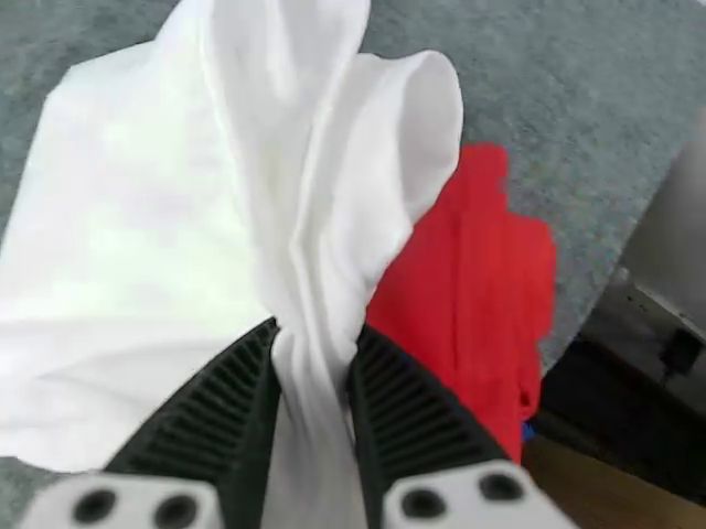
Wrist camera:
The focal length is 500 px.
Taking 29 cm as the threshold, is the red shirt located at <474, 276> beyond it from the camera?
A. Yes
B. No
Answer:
B
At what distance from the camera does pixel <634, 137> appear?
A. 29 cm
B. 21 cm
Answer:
A
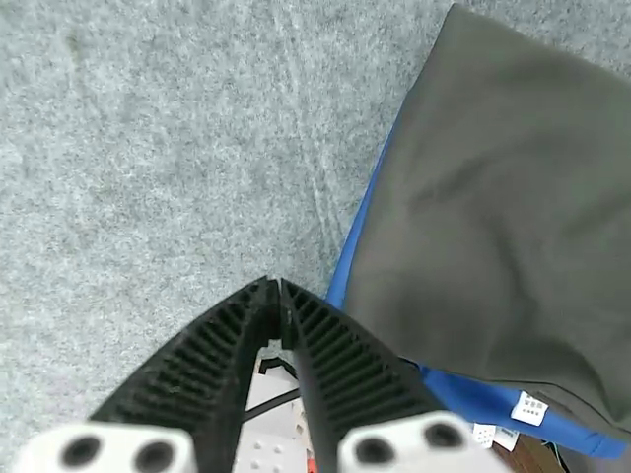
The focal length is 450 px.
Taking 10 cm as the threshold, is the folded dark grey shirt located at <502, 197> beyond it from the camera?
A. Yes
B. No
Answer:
A
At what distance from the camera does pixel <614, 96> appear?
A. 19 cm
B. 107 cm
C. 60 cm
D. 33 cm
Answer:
A
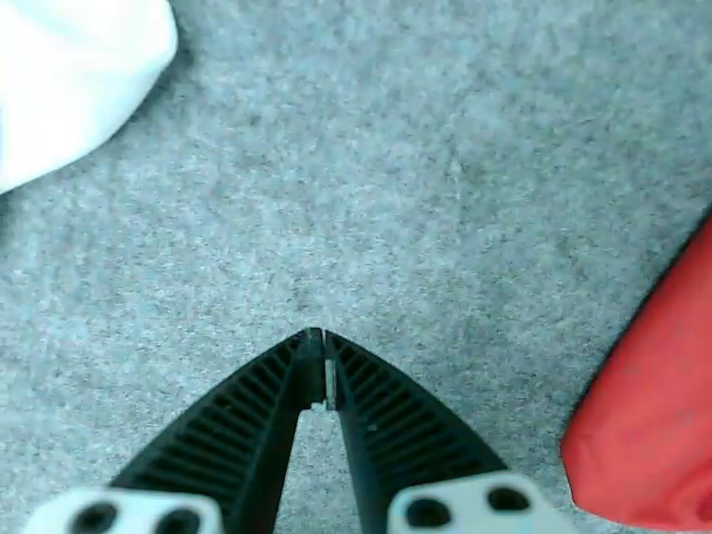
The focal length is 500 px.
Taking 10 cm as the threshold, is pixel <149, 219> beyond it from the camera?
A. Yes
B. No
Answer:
A
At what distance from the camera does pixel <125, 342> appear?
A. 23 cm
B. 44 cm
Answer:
A
